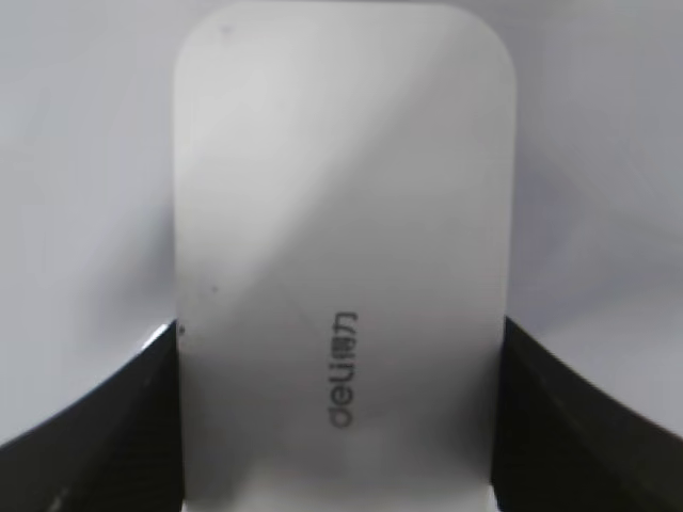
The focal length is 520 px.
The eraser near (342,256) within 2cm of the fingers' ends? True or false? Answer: False.
